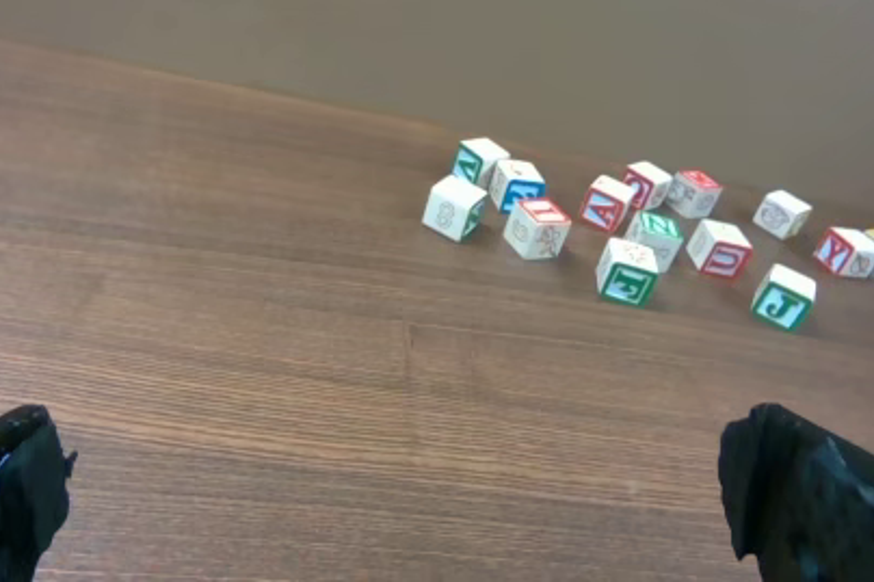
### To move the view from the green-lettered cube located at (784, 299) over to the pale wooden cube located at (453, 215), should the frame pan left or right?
Left

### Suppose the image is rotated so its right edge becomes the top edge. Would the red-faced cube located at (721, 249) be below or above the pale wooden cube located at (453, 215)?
Above

